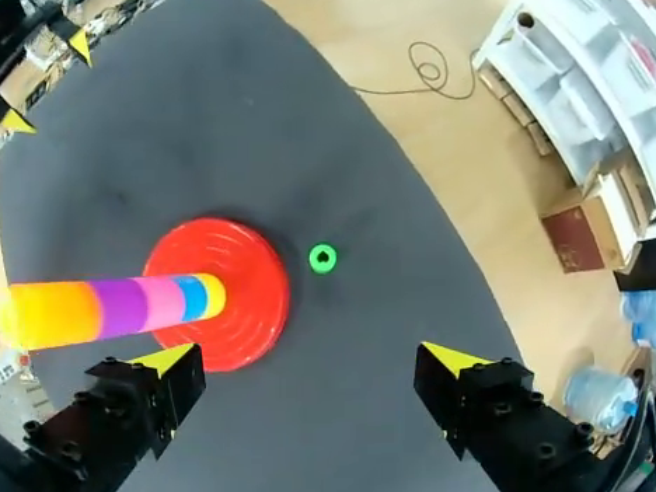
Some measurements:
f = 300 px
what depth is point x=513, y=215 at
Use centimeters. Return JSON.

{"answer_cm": 114}

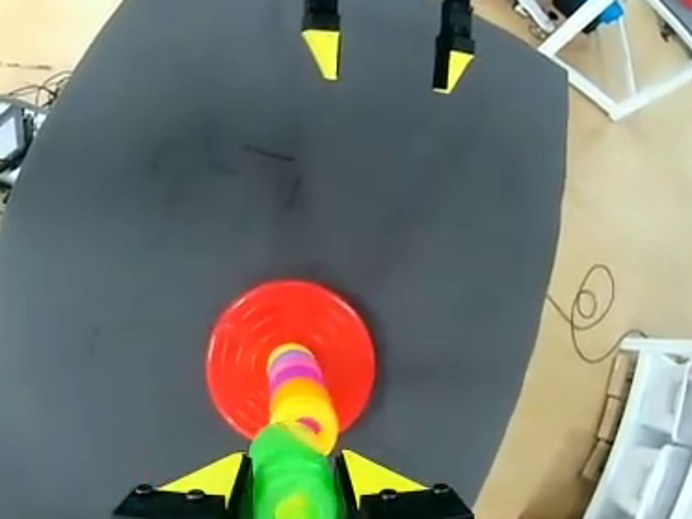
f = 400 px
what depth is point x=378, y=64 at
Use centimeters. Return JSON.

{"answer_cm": 46}

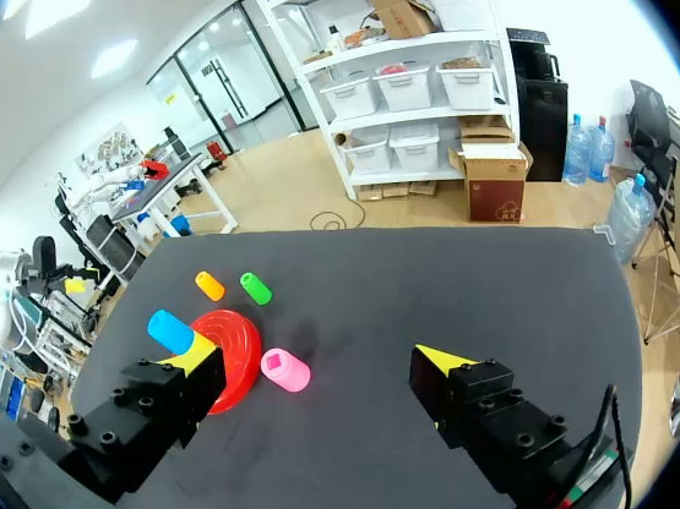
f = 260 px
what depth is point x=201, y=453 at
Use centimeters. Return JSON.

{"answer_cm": 24}

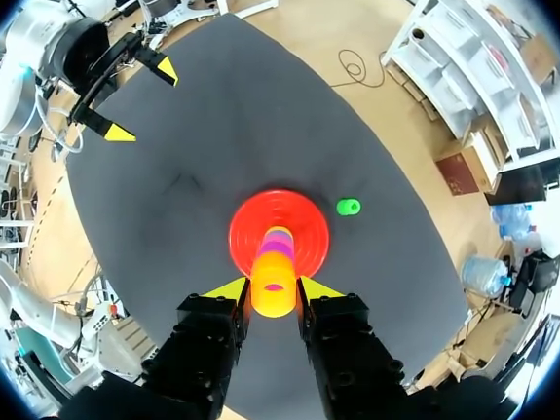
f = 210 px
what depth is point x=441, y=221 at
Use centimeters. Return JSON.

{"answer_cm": 114}

